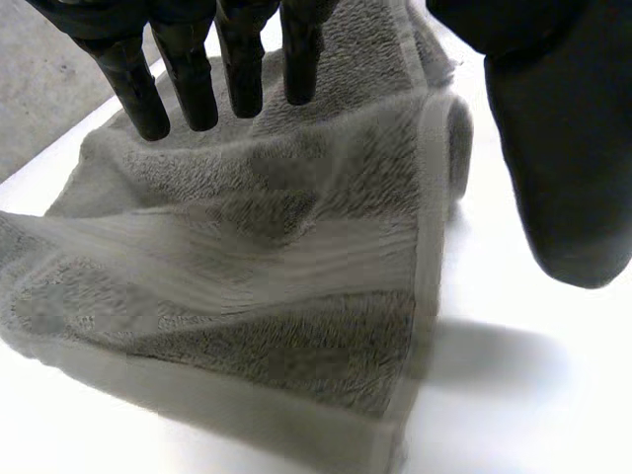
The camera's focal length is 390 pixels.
Q: Could you tell me how far apart the point at 13,125 and the point at 85,132 really are in mm? No need to be exact. Answer in a sentence.
A: It comes to 107 millimeters.
Q: Where along the depth axis is the point at 25,200, counting from the camera in mm? No need to be exact. Tell me briefly.
A: Estimated at 469 millimeters.
Q: What's the camera depth reading for the point at 13,125 in mm? No need to be exact. Tell me briefly.
A: Around 599 millimeters.
Q: What depth does the camera see the point at 32,109 at in mm? No need to be exact. Tell me briefly.
A: Looks like 617 millimeters.
